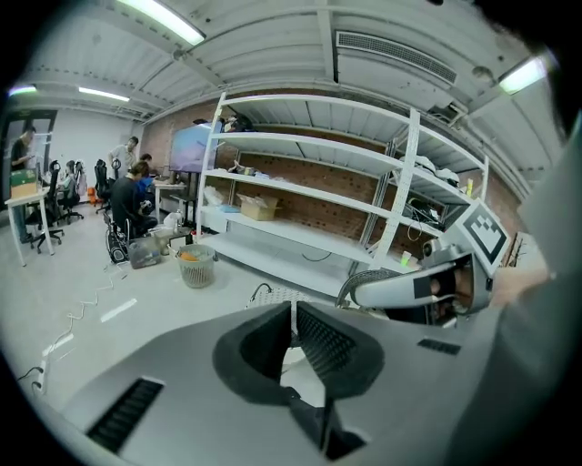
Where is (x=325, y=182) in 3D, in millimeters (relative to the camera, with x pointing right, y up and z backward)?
(421, 678, -1662)

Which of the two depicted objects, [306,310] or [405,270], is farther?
[405,270]

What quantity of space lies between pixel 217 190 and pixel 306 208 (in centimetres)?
149.9

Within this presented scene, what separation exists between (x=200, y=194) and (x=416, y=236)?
280.1cm

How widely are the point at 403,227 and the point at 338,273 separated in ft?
3.46

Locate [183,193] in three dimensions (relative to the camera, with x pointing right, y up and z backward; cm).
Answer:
(-186.9, 72.3, -194.1)

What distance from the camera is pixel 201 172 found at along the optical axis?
1588mm

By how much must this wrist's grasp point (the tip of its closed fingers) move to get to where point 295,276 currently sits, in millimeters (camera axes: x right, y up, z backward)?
(23, -368, -1270)

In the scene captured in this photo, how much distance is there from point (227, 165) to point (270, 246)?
1477 mm

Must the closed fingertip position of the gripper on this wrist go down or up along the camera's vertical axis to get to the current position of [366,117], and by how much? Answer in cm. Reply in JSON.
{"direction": "up", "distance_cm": 117.1}

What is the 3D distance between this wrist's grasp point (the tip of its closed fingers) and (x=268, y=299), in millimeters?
742

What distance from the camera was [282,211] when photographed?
1.89 m

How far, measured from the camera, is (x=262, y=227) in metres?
1.29

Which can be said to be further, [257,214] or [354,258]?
[257,214]

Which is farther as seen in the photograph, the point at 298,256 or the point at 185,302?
the point at 298,256

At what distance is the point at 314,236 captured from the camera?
1.39 metres

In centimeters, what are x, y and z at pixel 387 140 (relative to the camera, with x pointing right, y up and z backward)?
(112.1, 111.3, -122.3)

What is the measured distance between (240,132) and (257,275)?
1.58m

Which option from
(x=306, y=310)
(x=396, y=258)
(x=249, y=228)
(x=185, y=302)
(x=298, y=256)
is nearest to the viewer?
(x=306, y=310)

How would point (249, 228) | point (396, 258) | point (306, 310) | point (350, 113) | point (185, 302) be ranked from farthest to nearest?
point (249, 228) > point (396, 258) > point (350, 113) > point (185, 302) > point (306, 310)

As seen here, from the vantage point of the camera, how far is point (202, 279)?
41.99 inches

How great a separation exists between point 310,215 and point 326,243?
25.78 inches

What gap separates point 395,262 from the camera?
1.14 metres

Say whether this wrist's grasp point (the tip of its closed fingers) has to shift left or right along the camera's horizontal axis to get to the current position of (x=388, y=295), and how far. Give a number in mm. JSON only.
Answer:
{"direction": "right", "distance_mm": 85}

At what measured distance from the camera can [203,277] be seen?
3.503 ft

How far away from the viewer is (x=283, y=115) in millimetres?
1311

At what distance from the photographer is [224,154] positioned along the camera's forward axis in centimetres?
192.3
